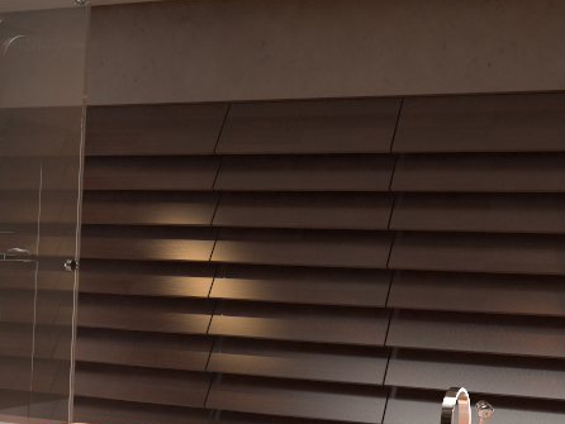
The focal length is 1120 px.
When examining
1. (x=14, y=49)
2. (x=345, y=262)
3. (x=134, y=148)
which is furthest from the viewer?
(x=134, y=148)

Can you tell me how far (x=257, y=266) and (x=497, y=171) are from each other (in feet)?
4.46

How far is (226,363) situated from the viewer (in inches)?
229

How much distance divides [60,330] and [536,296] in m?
2.21

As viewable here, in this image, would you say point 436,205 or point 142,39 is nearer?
point 436,205

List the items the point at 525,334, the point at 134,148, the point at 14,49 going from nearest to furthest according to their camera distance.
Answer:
1. the point at 14,49
2. the point at 525,334
3. the point at 134,148

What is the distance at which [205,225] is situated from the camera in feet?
19.4

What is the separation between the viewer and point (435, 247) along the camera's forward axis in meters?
5.42

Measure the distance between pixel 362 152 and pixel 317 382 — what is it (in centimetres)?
119

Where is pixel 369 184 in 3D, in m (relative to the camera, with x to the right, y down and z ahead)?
(0.43, -0.14, 5.53)

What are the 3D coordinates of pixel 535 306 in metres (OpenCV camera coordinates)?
(1.16, 0.44, 5.15)

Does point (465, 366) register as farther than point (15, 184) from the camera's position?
Yes

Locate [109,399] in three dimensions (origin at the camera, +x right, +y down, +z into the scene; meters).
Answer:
(-0.95, 1.03, 6.20)

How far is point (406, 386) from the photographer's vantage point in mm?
5383

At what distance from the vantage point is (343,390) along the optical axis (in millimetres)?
5593

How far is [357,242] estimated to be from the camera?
559 centimetres

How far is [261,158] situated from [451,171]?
1048 mm

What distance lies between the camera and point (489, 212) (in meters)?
5.30

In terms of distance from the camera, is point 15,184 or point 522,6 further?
point 522,6

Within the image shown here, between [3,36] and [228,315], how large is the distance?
7.65ft

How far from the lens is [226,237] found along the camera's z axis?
592 centimetres

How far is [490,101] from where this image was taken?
5.42 meters

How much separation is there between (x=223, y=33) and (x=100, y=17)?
2.64 feet
